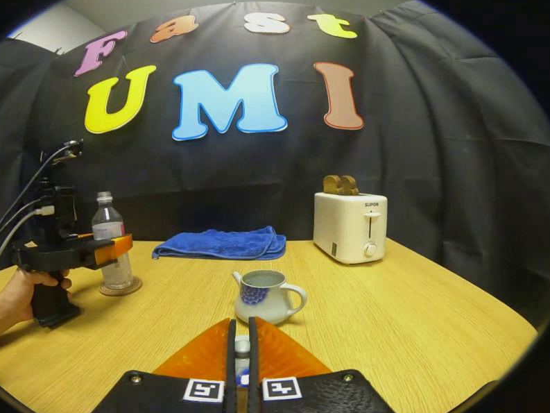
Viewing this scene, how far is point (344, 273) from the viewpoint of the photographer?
0.415 metres

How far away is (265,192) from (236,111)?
30.2cm

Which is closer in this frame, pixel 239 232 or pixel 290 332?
pixel 290 332

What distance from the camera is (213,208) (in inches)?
25.85

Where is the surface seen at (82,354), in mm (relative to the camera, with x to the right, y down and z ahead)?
(-213, 191, 120)

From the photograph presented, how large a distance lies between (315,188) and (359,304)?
1.480 ft

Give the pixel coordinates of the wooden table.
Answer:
[419, 330]

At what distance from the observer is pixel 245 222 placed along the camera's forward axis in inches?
26.50

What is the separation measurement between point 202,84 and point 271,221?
560mm

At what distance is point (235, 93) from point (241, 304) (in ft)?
2.173

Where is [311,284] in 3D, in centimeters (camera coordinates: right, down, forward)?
(7.0, 15.8, 37.7)

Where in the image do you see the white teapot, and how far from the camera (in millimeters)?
[266, 296], 240 millimeters

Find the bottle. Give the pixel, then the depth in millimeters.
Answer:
[108,218], 294 millimeters

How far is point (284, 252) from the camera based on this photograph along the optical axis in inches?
22.48

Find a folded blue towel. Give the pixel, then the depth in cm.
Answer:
[221, 243], 54.4 cm

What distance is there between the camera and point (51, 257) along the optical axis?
142 mm

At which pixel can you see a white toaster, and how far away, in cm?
[349, 226], 45.1 cm

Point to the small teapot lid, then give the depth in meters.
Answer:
[243, 348], 0.091 meters

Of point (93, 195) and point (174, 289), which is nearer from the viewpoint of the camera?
point (174, 289)

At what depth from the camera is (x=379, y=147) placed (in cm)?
69.8

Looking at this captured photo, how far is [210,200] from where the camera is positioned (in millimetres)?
651

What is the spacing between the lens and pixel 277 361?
0.257 ft

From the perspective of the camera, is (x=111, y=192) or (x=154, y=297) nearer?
(x=154, y=297)
